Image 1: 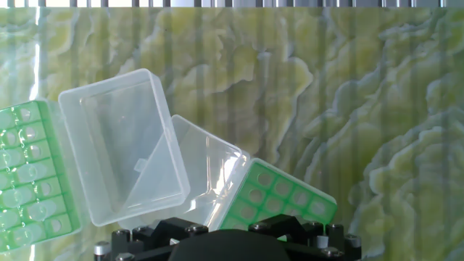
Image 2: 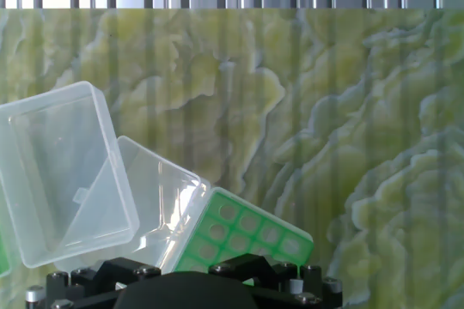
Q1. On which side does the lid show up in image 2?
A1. left

